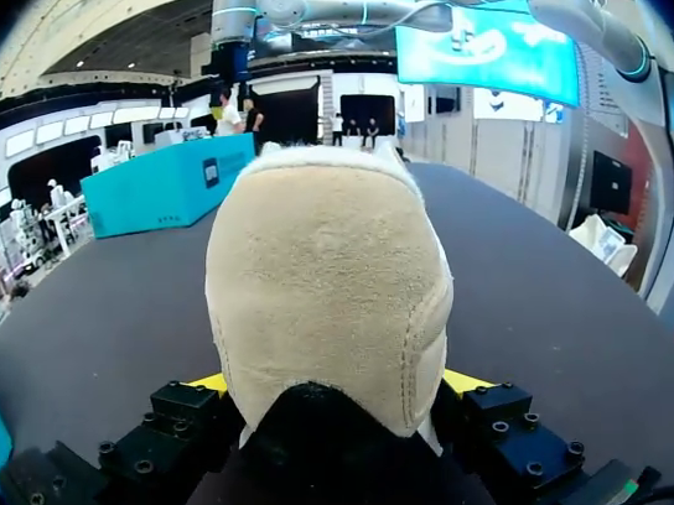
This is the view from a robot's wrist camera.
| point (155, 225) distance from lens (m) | 0.384 |
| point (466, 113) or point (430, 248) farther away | point (466, 113) |
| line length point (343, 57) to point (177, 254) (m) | 7.331 |
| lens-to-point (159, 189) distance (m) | 0.354 |
